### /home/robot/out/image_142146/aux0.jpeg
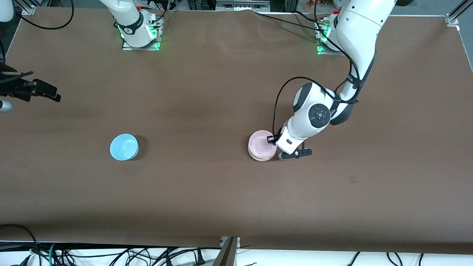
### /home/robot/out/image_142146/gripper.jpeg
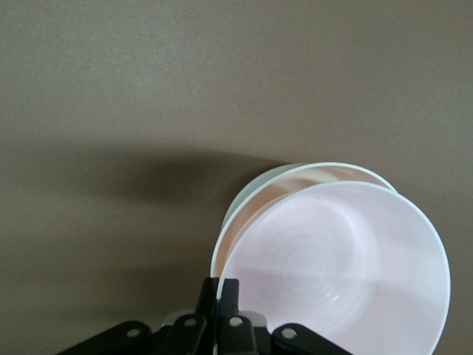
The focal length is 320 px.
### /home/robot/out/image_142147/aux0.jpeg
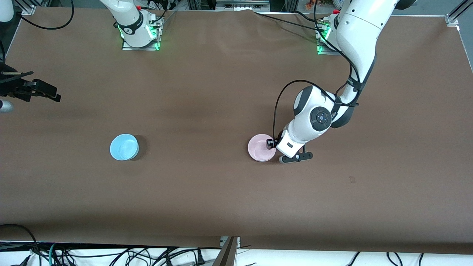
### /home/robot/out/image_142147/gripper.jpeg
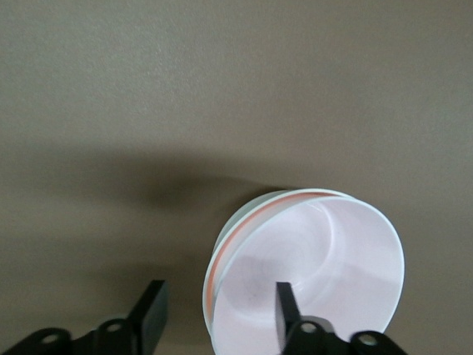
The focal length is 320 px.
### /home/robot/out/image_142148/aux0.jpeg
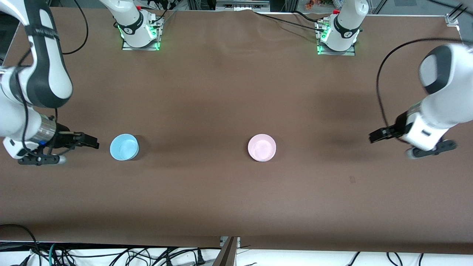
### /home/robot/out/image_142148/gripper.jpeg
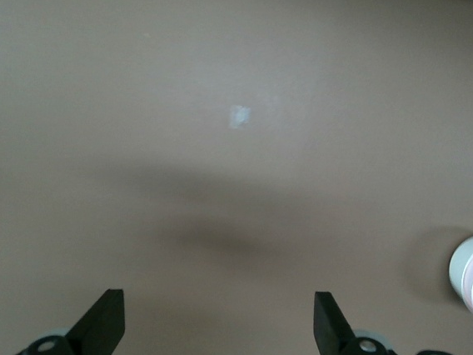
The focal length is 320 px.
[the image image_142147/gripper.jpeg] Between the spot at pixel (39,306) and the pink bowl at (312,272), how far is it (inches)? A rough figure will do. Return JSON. {"result_in": 7}
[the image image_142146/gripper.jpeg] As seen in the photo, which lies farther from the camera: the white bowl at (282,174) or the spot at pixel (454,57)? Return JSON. {"result": "spot at pixel (454,57)"}
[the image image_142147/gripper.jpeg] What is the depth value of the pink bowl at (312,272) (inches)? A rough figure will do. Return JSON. {"result_in": 9}
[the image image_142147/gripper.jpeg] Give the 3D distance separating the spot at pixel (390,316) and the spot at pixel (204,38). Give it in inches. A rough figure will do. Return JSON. {"result_in": 8}
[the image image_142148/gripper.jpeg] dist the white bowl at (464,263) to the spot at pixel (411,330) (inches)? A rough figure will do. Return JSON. {"result_in": 5}
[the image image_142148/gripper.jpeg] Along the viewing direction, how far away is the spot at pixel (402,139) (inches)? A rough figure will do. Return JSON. {"result_in": 17}
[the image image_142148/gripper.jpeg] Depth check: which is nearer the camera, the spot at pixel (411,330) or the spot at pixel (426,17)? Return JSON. {"result": "spot at pixel (426,17)"}
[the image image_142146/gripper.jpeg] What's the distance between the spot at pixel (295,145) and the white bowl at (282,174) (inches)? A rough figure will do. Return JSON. {"result_in": 1}
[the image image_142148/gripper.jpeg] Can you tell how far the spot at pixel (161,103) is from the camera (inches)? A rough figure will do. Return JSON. {"result_in": 17}
